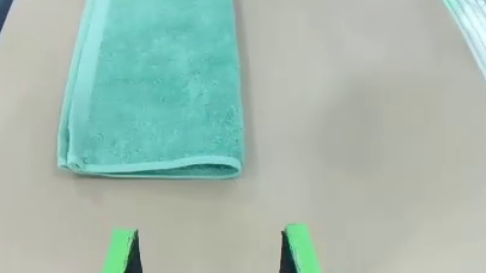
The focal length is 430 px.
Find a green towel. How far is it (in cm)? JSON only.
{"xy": [152, 104], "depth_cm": 41.4}
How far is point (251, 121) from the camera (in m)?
0.42
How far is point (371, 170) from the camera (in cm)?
39.3
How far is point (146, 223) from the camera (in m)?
0.36
